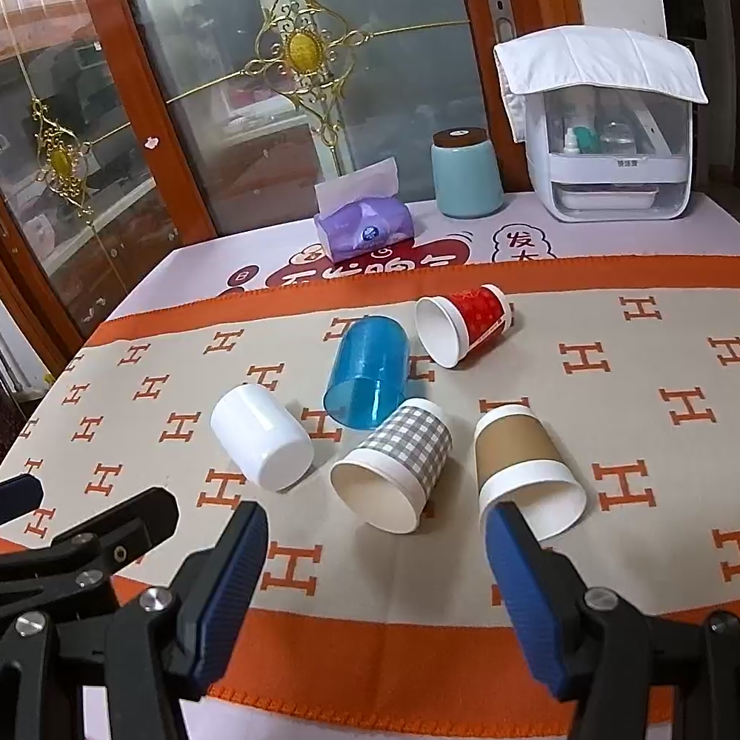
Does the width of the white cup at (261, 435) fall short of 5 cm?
No.

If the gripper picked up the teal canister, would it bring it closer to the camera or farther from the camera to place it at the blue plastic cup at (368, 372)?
closer

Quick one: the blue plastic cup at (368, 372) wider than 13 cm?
No.

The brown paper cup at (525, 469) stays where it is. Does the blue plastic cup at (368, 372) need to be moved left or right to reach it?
right

